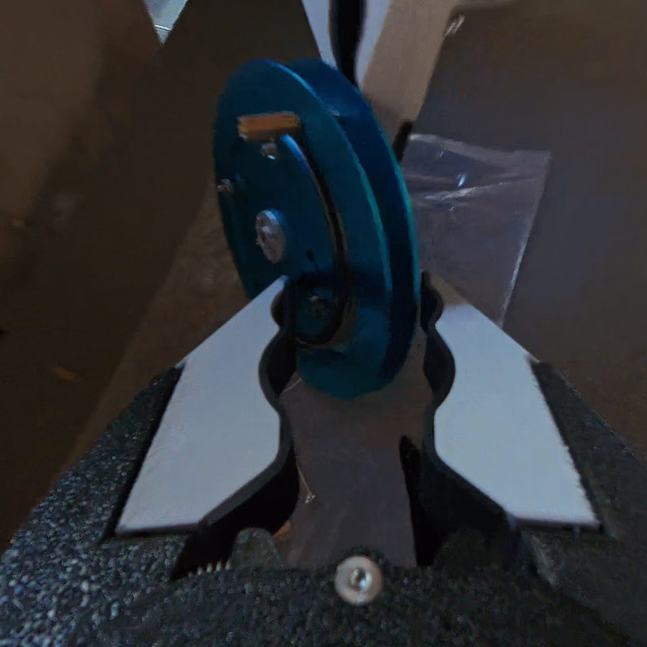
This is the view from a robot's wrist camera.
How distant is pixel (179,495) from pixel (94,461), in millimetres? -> 18 mm
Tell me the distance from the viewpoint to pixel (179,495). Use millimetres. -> 68 mm
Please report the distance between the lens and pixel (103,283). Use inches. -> 9.4 in
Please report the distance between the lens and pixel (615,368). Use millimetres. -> 169 mm
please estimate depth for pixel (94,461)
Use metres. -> 0.076 m
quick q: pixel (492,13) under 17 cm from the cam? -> No
